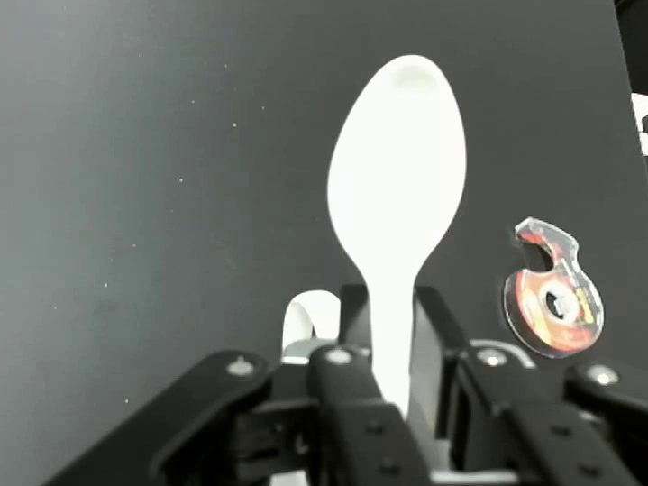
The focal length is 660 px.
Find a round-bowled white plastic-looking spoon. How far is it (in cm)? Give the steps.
Position in the image: (397, 173)
Edge pixels: (330, 215), (438, 242)
Span in the image = √((438 - 330)² + (242 - 215)²) = 111 px
Physical span ≈ 2.9 cm
Distance from the camera = focal length × physical span / span in the image = 660 × 2.9 / 111 = 17.2 cm
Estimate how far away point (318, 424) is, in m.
0.117
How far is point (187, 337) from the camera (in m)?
0.373
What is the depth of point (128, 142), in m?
0.404
